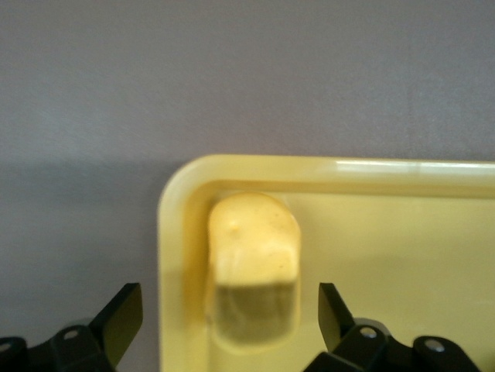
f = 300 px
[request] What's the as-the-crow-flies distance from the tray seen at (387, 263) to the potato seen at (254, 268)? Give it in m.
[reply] approx. 0.093 m
